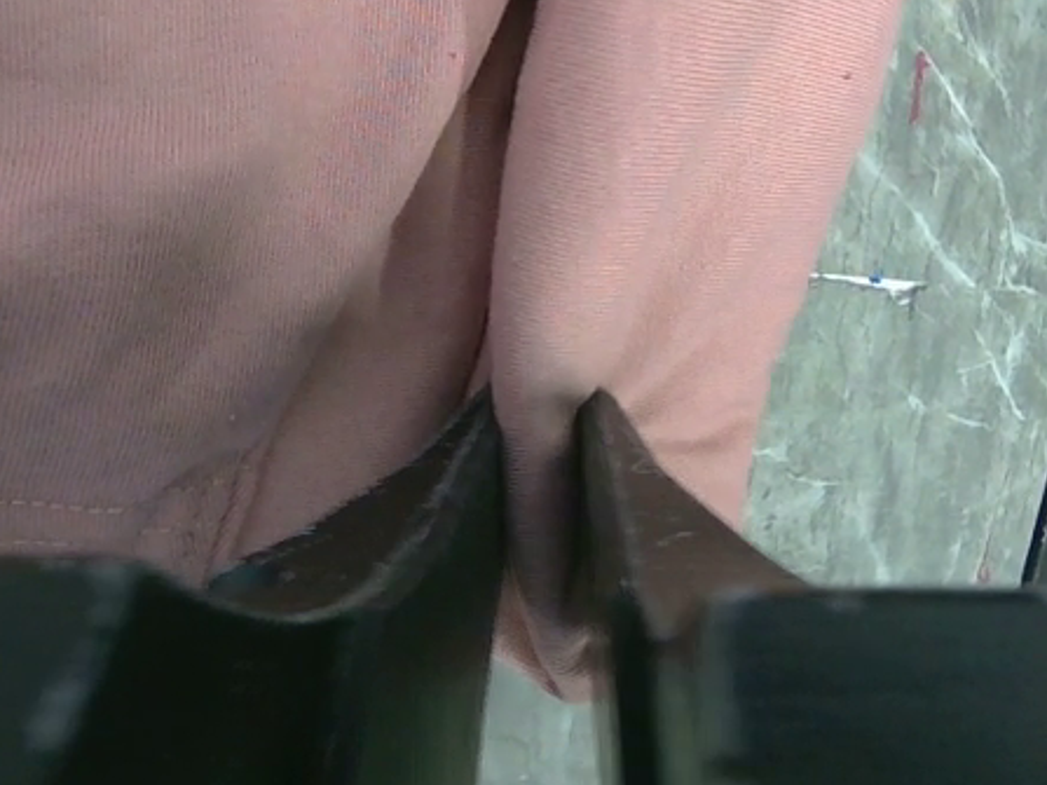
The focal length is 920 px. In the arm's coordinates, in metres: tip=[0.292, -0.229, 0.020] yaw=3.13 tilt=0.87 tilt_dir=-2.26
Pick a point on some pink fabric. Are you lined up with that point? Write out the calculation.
Pink fabric: at (305, 87)
Spot straight below the gripper: (543, 412)
Error right in the image: about -0.037 m
Error up in the image: about 0.052 m
Image right, in the arm's axes = (cos(yaw), sin(yaw)) = (cos(3.13), sin(3.13)) = (-1.000, 0.012)
Image up, in the arm's axes = (-sin(yaw), cos(yaw)) = (-0.012, -1.000)
Move = error right * image right + error up * image up = -0.037 * (-1.000, 0.012) + 0.052 * (-0.012, -1.000) = (0.036, -0.052) m
Goal = tip + move = (0.292, -0.229) + (0.036, -0.052) = (0.328, -0.281) m
Length of the move = sqrt(0.036^2 + (-0.052)^2) = 0.063 m
Lined up (within 0.02 m)? 0.063 >= 0.02, so no
